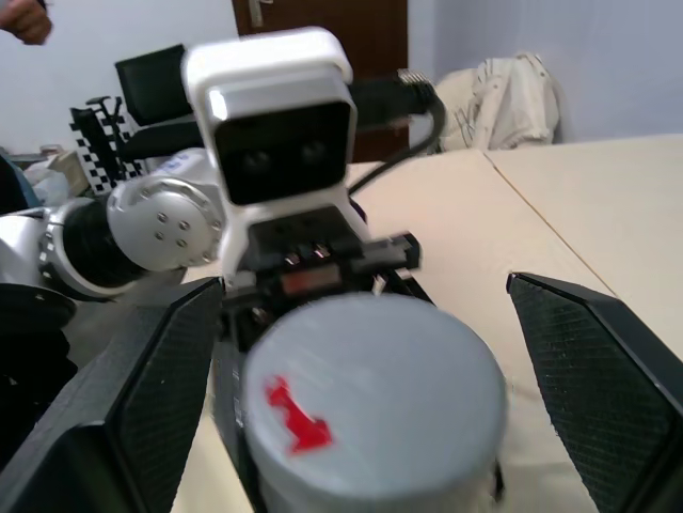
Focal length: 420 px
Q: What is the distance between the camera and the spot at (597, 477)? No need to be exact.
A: about 7 cm
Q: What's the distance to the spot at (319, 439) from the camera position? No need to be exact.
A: about 7 cm
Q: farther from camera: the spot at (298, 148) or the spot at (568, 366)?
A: the spot at (298, 148)
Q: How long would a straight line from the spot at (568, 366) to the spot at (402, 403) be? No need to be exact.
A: about 3 cm
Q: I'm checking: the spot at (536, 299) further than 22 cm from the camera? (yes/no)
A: no
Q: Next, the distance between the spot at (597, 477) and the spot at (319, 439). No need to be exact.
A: about 5 cm
